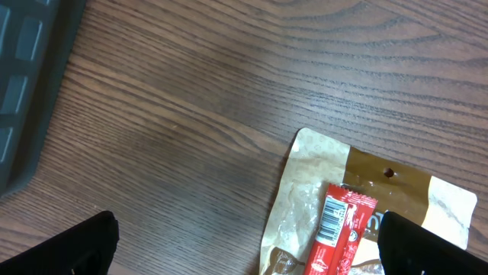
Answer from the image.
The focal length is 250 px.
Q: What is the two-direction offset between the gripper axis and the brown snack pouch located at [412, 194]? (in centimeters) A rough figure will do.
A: The gripper should go 13 centimeters right and 5 centimeters down.
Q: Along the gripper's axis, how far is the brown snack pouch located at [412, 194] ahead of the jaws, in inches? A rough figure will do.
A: 3 inches ahead.
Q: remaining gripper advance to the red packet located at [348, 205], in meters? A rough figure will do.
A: 0.06 meters ahead.
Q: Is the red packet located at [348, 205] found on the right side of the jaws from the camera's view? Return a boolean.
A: True
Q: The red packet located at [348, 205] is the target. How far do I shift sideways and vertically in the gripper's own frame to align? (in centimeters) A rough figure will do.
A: The alignment correction needed for the red packet located at [348, 205] in the end effector's frame is 7 centimeters right and 5 centimeters down.
